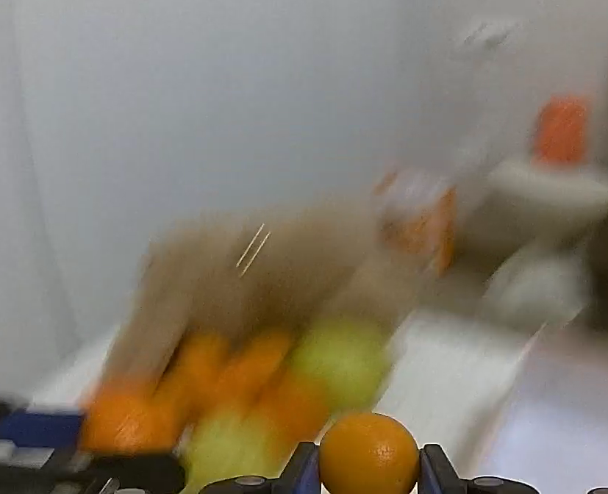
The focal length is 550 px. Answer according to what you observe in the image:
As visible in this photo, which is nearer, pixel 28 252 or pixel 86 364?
pixel 86 364

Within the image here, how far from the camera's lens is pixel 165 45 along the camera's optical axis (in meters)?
0.79

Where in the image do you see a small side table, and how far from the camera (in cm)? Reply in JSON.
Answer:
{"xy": [555, 184], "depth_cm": 128.3}

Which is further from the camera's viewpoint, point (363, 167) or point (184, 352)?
point (363, 167)

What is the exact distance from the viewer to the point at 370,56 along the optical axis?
1.44 meters

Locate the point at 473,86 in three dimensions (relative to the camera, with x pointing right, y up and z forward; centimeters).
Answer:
(49.7, 49.8, 155.4)

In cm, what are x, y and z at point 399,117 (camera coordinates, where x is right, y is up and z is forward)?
(29.6, 41.8, 170.4)

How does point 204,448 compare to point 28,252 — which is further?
point 28,252

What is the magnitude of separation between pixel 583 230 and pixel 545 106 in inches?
15.93

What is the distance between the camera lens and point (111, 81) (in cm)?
71.5

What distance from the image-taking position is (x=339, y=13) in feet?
4.06

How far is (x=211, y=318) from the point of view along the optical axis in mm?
408

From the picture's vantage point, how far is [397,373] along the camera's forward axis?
0.41m

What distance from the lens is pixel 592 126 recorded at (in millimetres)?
1403

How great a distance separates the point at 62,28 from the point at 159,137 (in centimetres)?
25.3

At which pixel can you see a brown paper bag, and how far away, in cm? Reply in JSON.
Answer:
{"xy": [228, 279], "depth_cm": 40.7}

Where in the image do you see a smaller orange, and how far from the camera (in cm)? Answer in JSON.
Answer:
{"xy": [369, 460], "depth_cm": 11.2}

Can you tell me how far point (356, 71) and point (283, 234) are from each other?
1086 mm

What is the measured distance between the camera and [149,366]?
37.5cm

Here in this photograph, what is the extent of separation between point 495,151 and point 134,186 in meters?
1.18
